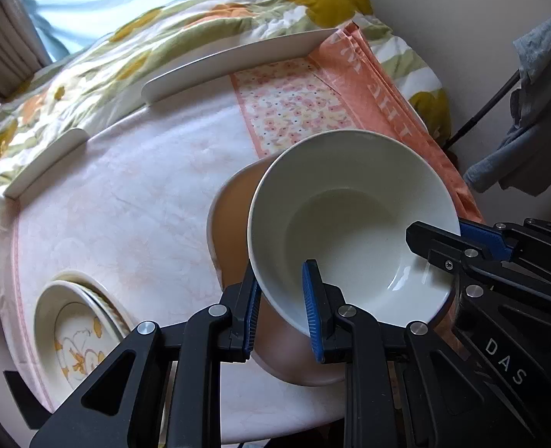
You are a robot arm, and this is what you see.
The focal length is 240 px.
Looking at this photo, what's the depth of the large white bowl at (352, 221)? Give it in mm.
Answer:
about 149mm
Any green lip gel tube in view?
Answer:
no
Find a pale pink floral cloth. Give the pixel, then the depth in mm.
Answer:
(129, 201), 218mm
